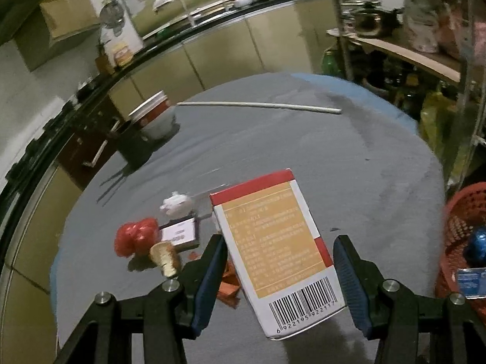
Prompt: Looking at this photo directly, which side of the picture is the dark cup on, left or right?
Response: left

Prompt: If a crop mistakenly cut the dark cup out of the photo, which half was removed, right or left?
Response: left

